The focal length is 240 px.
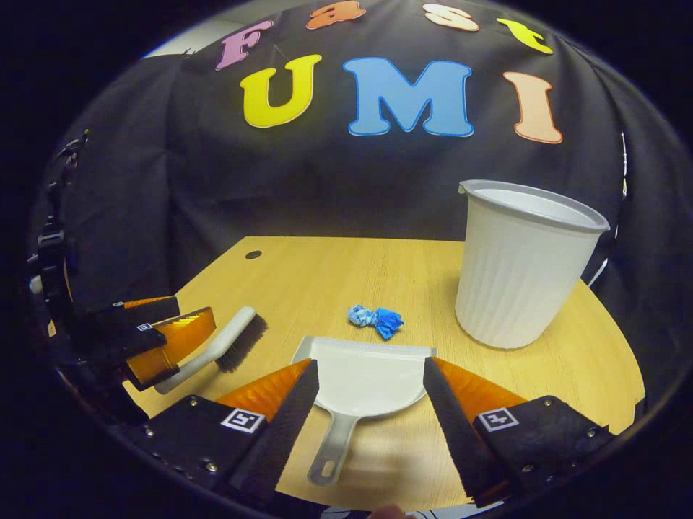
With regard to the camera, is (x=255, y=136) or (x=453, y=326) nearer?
(x=453, y=326)

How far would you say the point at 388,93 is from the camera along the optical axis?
18.62 inches

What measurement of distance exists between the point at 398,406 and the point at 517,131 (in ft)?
2.67

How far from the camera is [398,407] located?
224 mm

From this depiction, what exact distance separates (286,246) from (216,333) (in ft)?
1.24

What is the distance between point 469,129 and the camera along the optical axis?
1.600ft

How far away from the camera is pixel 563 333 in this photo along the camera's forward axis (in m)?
0.27

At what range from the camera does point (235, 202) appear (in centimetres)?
70.8

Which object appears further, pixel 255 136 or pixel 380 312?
pixel 255 136

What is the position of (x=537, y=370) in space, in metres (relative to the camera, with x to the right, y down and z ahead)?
(0.289, 0.198, 0.223)

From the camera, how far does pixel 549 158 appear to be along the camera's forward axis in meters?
0.44

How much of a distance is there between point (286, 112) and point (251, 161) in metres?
0.21

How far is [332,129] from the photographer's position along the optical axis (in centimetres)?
55.9

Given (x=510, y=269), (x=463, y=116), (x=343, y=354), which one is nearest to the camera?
(x=510, y=269)

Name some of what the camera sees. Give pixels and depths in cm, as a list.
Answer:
- white dustpan (365,378): 27.5 cm
- desk (544,375): 21.1 cm
- blue crumpled trash (375,320): 36.1 cm
- white ribbed garbage bin (522,267): 19.9 cm

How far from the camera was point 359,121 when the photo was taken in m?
0.54

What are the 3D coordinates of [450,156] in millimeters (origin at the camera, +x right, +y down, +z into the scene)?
(286, -336, 546)

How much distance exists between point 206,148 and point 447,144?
793mm
